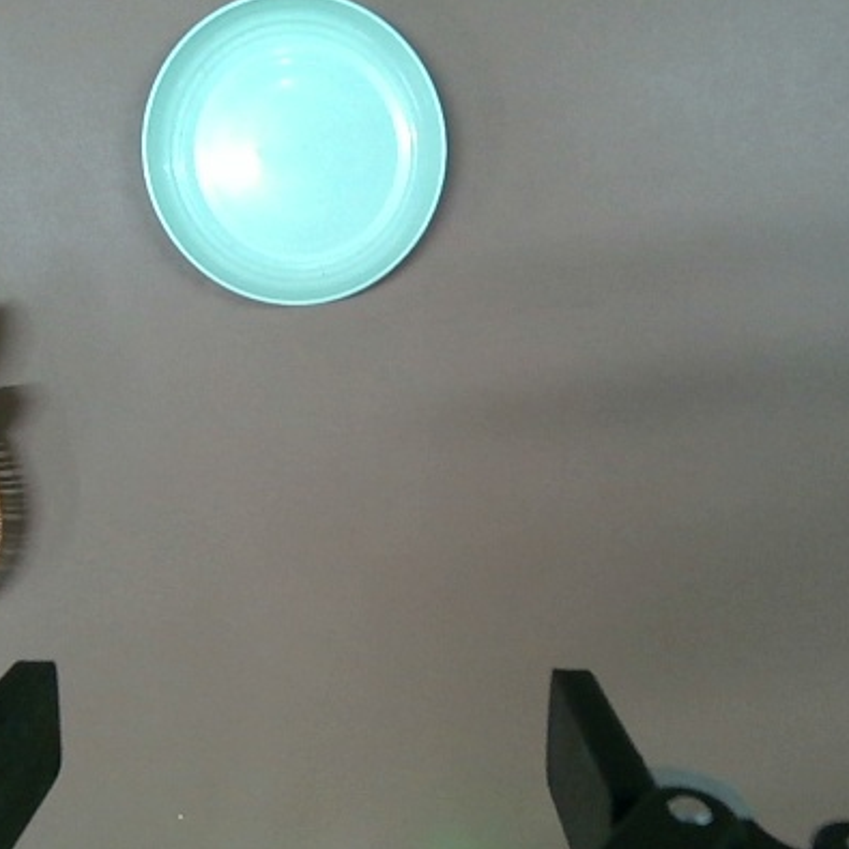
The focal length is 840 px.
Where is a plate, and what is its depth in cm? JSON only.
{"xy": [295, 125], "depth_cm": 56.0}
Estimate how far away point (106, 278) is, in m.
0.584
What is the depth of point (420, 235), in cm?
57.5
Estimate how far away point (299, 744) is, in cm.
66.6
